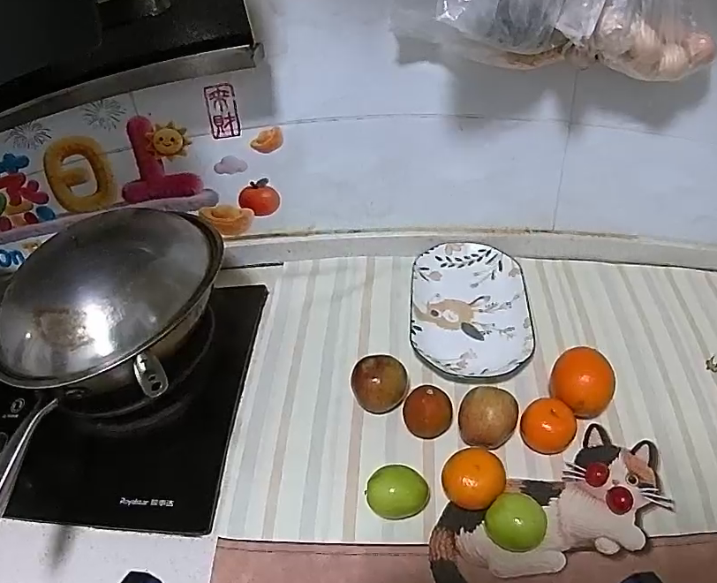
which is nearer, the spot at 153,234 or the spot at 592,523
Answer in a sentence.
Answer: The spot at 592,523 sits closer.
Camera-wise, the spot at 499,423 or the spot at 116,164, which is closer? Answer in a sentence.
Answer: That would be the spot at 499,423.
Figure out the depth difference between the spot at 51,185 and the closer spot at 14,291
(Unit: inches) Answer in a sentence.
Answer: The spot at 51,185 is 9.0 in farther back.
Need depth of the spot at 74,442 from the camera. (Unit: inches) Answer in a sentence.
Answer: Its depth is about 24.0 in.
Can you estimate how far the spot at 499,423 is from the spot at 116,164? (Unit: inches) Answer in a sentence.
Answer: They're about 25.8 in apart.
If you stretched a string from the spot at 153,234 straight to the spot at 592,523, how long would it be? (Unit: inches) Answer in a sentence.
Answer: My estimate is 24.0 in.
